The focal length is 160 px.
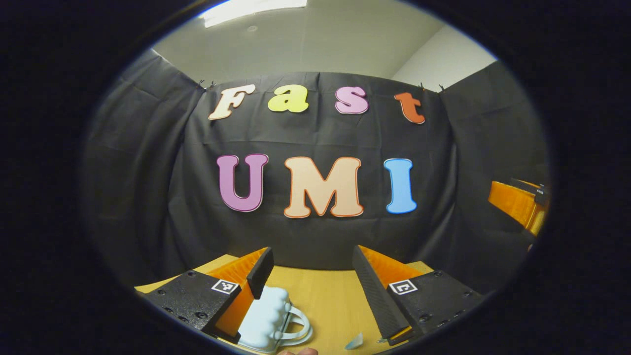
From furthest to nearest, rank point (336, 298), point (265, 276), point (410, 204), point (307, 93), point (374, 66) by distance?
point (374, 66) > point (307, 93) > point (410, 204) > point (336, 298) > point (265, 276)

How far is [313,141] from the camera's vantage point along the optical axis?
2.377ft

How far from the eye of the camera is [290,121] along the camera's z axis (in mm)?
759

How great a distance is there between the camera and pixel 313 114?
0.759 meters

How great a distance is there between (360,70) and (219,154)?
2.208 metres

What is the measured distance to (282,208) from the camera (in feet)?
2.235

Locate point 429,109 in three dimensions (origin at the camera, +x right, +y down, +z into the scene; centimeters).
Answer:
(77.1, -53.8, 74.4)

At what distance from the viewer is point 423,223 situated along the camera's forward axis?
24.72 inches

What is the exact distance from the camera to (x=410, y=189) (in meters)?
0.660

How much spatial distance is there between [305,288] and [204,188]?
0.754m

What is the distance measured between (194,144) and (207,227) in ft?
1.911

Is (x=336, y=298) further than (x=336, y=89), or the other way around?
(x=336, y=89)

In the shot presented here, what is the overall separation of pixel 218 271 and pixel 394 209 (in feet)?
2.365

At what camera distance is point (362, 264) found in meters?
0.110

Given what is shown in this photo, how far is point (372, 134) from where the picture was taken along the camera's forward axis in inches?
28.44

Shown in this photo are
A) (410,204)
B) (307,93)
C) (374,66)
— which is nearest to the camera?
(410,204)

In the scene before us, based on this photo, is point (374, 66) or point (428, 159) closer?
point (428, 159)

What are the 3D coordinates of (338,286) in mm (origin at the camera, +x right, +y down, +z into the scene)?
(98, 499, 505)

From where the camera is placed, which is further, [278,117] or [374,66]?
[374,66]

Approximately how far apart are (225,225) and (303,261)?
0.456 meters

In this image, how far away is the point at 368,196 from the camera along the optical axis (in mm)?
666

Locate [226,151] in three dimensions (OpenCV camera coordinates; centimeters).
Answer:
(-47.1, -17.5, 73.9)

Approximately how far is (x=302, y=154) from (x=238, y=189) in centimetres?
37.0
